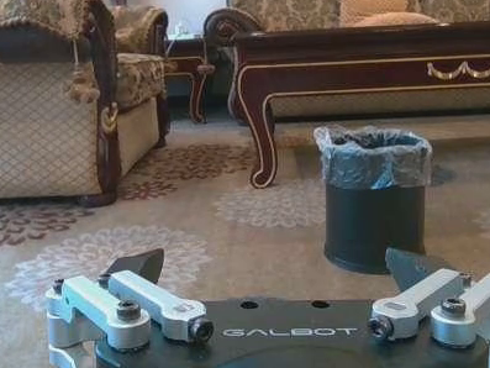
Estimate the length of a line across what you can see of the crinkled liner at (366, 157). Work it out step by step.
True span ≈ 22.1 cm
Opposite edges: (321, 157), (430, 157)
Span in the image = 430 − 321 = 109 px
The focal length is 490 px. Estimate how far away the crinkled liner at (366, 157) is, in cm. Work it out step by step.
Depth = focal length × true span / span in the image = 490 × 22.1 / 109 = 99.3 cm
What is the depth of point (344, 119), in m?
2.77
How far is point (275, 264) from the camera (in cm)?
108.4
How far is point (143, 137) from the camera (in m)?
1.98
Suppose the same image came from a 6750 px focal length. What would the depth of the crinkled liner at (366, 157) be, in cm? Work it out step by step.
Depth = focal length × true span / span in the image = 6750 × 22.1 / 109 = 1368.6 cm
